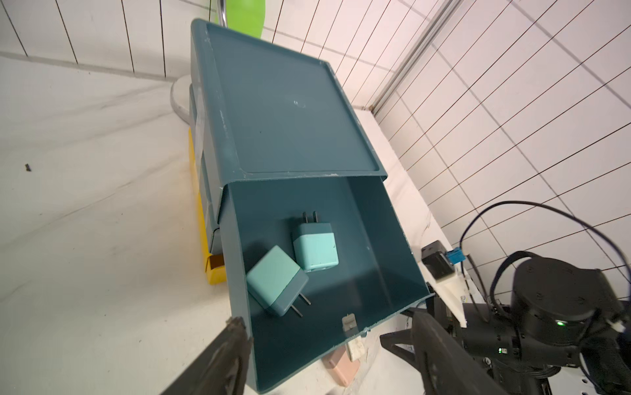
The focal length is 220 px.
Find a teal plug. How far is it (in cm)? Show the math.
Pixel: (314, 237)
Edges: (293, 244), (334, 237)
Span in the image = √((334 - 293)² + (244 - 237)²) = 42 px
True span ≈ 4.4 cm
Depth = focal length · true span / span in the image = 220 · 4.4 / 42 = 23.0 cm
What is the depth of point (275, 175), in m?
0.184
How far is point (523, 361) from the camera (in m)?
0.237
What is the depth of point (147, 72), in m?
0.464
